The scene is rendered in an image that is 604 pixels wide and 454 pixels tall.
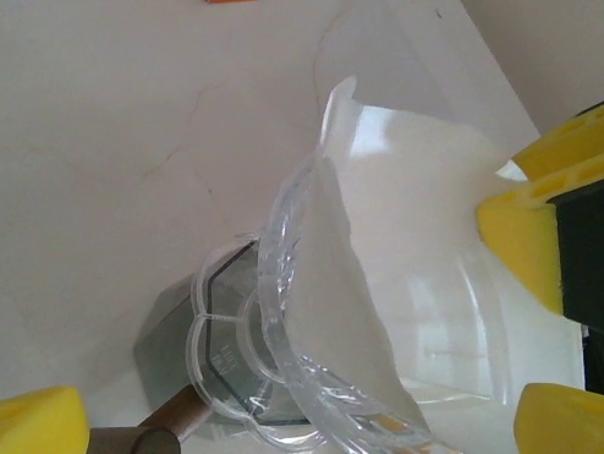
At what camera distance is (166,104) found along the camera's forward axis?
0.326 meters

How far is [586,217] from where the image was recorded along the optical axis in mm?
124

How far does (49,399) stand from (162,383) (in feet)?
0.626

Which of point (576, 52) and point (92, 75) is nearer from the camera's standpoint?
point (92, 75)

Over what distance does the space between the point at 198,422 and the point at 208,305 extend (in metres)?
0.047

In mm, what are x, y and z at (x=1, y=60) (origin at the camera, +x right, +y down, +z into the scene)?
(-176, -98, 277)

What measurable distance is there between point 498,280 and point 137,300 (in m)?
0.196

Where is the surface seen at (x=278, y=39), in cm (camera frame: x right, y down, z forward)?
(-2.0, -15.8, 40.6)

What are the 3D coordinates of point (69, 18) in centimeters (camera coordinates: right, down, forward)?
(-15.2, -13.6, 30.9)

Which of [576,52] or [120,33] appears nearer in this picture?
[120,33]

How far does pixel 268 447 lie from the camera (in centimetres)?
28.2

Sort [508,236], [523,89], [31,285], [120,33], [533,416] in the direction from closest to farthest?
[533,416], [508,236], [31,285], [120,33], [523,89]

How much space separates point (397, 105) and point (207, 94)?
0.197 m

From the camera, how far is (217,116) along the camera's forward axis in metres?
0.345

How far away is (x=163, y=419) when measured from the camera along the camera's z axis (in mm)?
181

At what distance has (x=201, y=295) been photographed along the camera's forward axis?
7.45 inches

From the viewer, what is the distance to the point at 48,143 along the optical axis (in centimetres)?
27.5

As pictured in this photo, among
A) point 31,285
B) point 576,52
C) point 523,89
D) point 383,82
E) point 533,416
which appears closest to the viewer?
point 533,416

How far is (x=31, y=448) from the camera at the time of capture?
76 mm

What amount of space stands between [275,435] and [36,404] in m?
0.123

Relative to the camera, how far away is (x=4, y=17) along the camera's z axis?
28.6 centimetres

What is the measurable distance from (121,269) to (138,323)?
1.27 inches

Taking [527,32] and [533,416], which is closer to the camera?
[533,416]
